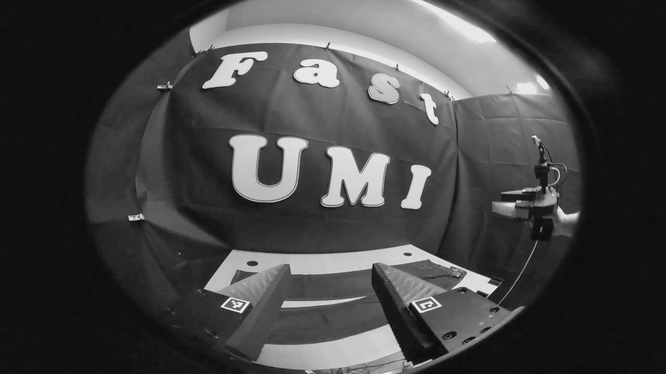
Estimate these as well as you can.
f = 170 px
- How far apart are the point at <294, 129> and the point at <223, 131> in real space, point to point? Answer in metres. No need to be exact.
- 0.32 meters
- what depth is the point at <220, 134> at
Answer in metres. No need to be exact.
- 0.56 meters
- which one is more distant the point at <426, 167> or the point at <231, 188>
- the point at <426, 167>
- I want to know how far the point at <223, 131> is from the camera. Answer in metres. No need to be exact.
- 0.56 meters
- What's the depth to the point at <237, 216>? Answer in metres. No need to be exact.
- 0.65 meters
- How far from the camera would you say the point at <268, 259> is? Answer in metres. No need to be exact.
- 0.67 meters
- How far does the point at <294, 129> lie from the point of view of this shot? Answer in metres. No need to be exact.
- 0.66 meters
